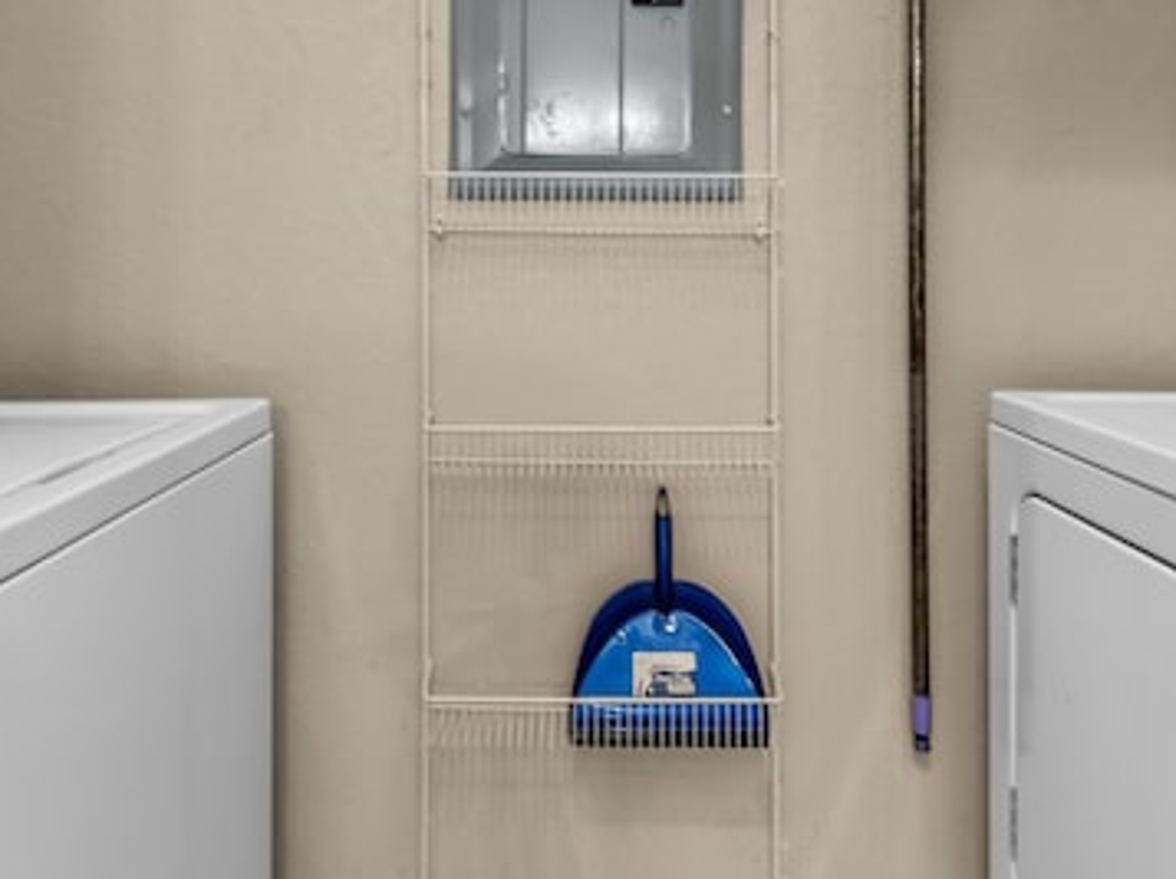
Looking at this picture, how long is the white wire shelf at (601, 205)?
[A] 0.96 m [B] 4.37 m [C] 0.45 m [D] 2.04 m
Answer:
[C]
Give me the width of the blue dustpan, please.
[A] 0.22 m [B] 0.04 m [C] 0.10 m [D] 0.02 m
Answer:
[A]
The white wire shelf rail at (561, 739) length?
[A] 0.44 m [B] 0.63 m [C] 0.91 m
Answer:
[A]
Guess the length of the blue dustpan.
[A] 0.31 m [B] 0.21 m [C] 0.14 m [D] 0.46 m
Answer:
[A]
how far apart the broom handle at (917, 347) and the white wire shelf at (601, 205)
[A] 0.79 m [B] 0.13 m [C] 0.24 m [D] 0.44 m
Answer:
[D]
